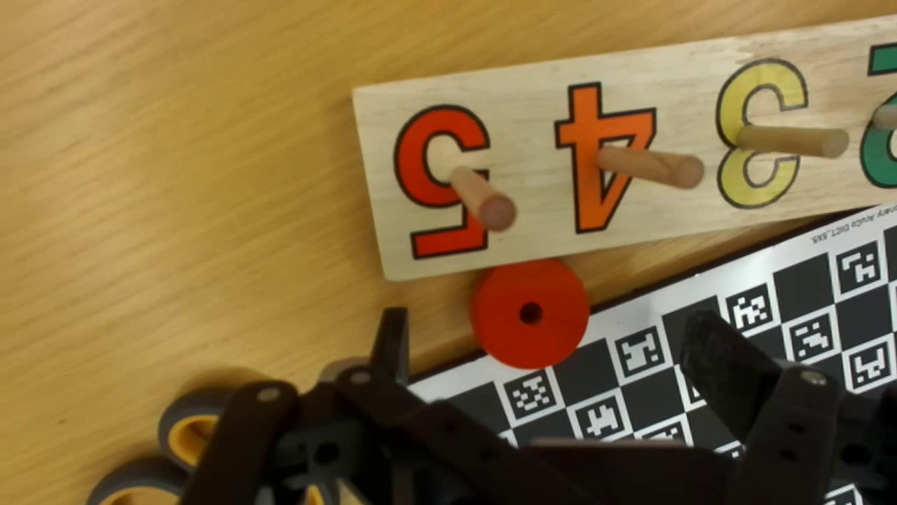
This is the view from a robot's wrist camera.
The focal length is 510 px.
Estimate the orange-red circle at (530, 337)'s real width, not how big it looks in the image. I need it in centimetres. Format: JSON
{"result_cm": 4}
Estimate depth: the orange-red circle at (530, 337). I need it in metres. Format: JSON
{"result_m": 0.16}
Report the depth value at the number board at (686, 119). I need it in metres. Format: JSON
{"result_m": 0.14}
